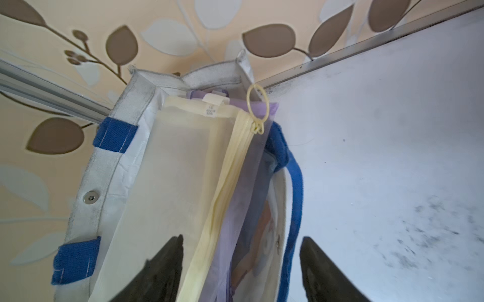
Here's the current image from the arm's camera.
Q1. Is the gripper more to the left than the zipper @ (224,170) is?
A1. no

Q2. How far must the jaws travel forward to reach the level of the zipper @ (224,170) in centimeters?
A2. 5.6 centimetres

